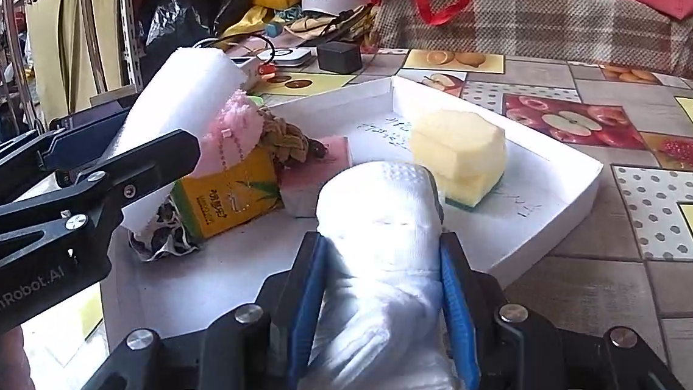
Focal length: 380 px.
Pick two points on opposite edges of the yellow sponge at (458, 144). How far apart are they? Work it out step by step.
Real span ≈ 6.9 cm
Edge pixels: (452, 204), (462, 110)
Apparent span = √((462 − 452)² + (204 − 110)²) = 95 px
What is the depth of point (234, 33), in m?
0.940
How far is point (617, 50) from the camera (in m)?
0.592
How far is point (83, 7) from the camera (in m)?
0.675
